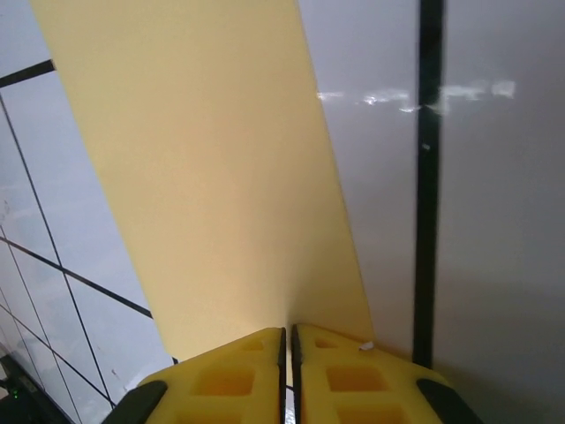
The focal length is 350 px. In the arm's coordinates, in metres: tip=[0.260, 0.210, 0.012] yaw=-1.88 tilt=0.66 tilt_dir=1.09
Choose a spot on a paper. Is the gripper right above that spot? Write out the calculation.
Paper: at (203, 177)
Where the gripper would land: (295, 339)
Error right in the picture ≈ -0.029 m
Error up in the picture ≈ 0.041 m
Picture right, in the arm's axes = (cos(yaw), sin(yaw)) = (cos(-1.88), sin(-1.88)) = (-0.304, -0.953)
Picture up, in the arm's axes = (-sin(yaw), cos(yaw)) = (0.953, -0.304)
Move = error right × picture right + error up × picture up = -0.029 × (-0.304, -0.953) + 0.041 × (0.953, -0.304) = (0.048, 0.015) m
Target = tip + move = (0.260, 0.210) + (0.048, 0.015) = (0.308, 0.225) m
Length of the move = √(0.048² + 0.015²) = 0.050 m
Lined up (within 0.02 m)? 0.050 ≥ 0.02, so no
